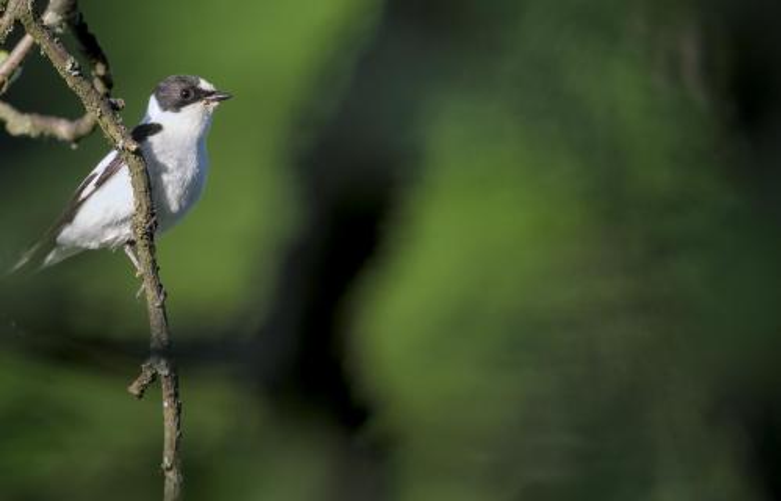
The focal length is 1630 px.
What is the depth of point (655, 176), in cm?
47.6
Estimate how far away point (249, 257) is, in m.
0.574
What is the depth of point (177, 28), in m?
0.564
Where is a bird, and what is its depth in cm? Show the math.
Pixel: (113, 185)
Opposite edges: (14, 271), (221, 91)
Size in pixels = √((221 - 14)² + (271 - 91)²) = 274 px
Real size ≈ 12.5 cm
Depth = focal length · real size / size in pixels = 1630 · 12.5 / 274 = 74.4 cm
